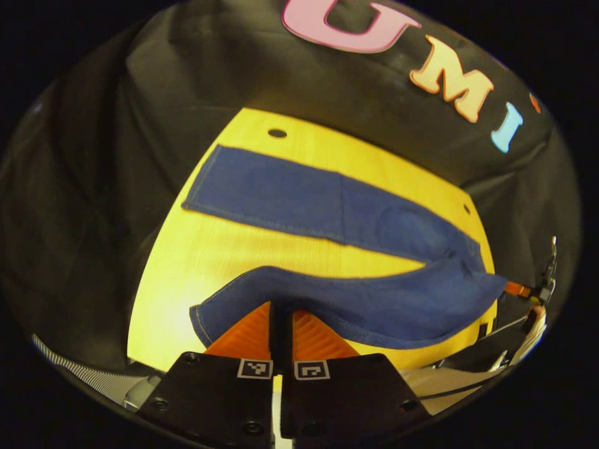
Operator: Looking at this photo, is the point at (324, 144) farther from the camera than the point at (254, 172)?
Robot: Yep
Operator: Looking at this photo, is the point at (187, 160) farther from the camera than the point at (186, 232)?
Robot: Yep
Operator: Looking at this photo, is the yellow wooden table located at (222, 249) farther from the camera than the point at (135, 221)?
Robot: Nope
